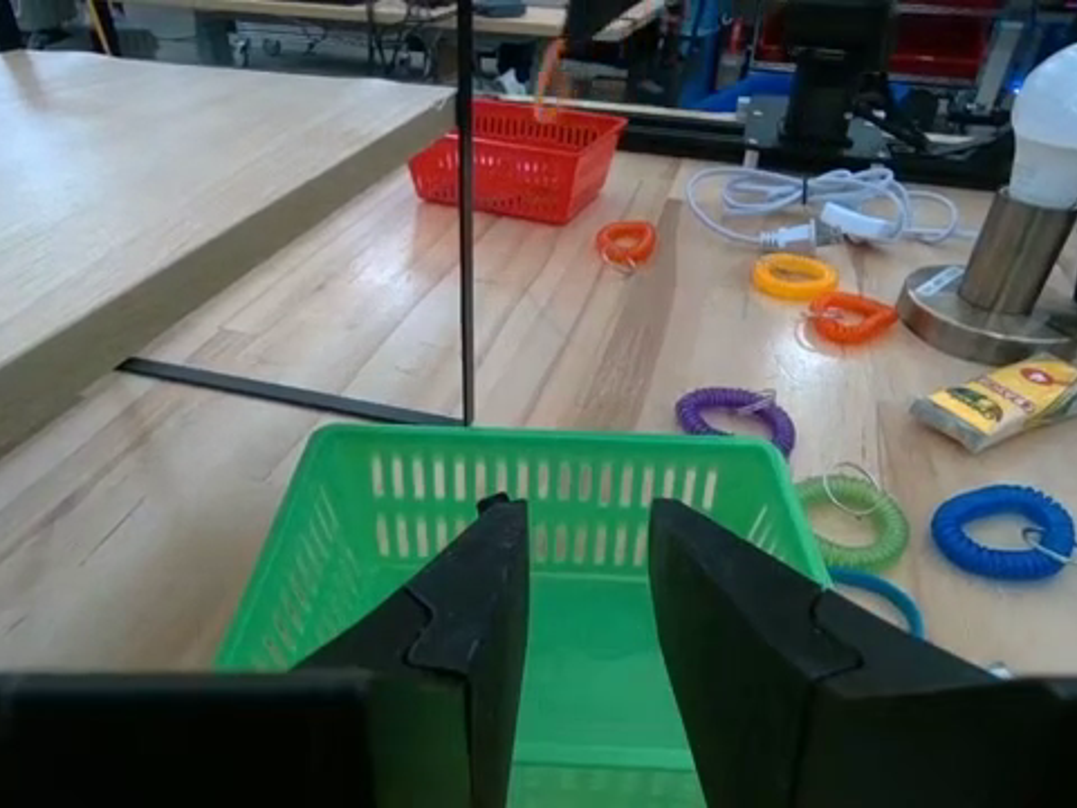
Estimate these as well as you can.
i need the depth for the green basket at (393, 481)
The green basket at (393, 481) sits about 24.9 cm away.
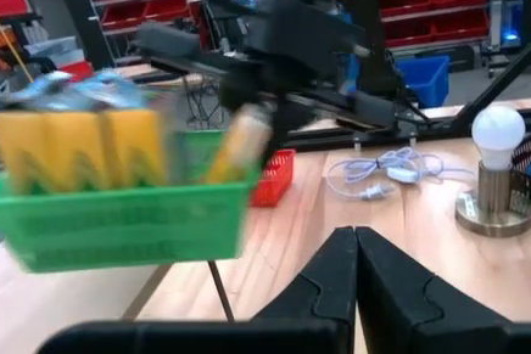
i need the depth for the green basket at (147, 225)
The green basket at (147, 225) sits about 22.4 cm away.
